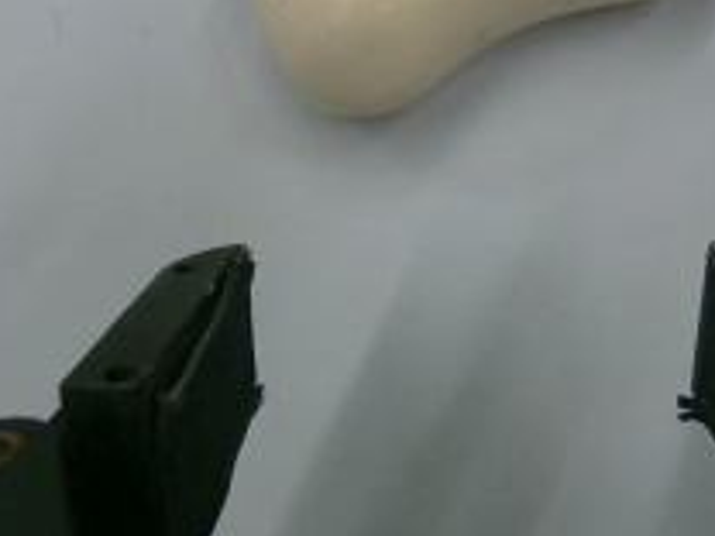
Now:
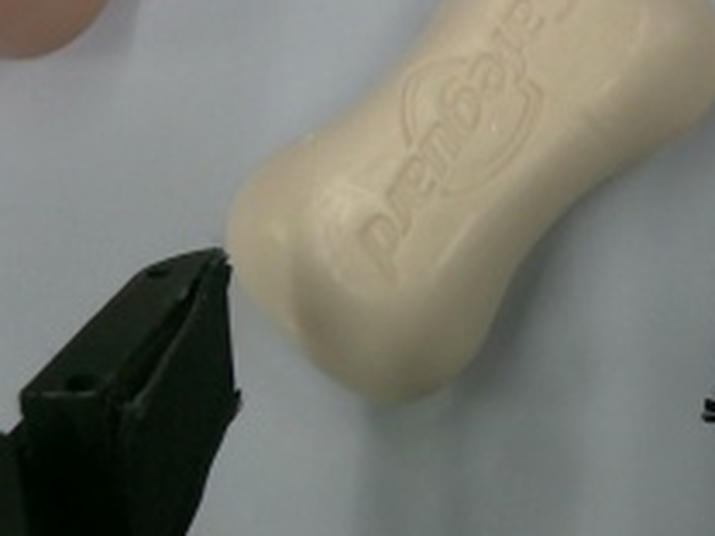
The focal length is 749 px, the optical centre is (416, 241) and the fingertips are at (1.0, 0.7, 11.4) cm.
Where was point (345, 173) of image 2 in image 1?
out of view
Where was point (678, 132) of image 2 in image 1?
out of view
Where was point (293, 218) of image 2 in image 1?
out of view
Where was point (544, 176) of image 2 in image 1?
out of view
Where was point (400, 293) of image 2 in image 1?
out of view
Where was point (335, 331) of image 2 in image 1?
out of view
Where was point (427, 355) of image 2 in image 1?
[374, 55]
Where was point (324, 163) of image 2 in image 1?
out of view
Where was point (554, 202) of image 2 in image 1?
out of view
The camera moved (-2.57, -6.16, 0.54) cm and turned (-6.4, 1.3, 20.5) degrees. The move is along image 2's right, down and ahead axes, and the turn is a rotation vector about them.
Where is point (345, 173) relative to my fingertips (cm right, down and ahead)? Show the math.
Match in image 1: out of view, so can't triangulate
Depth by eye ≈ 12.5 cm
Right of the camera = (x − centre x) × depth ÷ focal length = (345 − 416) × 12.5 ÷ 749 = -1.2 cm
Down from the camera = (y − centre y) × depth ÷ focal length = (173 − 241) × 12.5 ÷ 749 = -1.1 cm
From the fingertips = (right, down, depth) − fingertips = (-1.2, -1.1, 12.5) − (1.0, 0.7, 11.4) = (-2.2, -1.8, 1.1) cm
Between the fingers? no
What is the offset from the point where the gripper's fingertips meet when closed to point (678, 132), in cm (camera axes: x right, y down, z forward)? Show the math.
Match in image 1: out of view, so can't triangulate
Depth by eye ≈ 13.2 cm
Right of the camera = (x − centre x) × depth ÷ focal length = (678 − 416) × 13.2 ÷ 749 = 4.6 cm
Down from the camera = (y − centre y) × depth ÷ focal length = (132 − 241) × 13.2 ÷ 749 = -1.9 cm
From the fingertips = (right, down, depth) − fingertips = (4.6, -1.9, 13.2) − (1.0, 0.7, 11.4) = (3.6, -2.6, 1.8) cm
Between the fingers? no
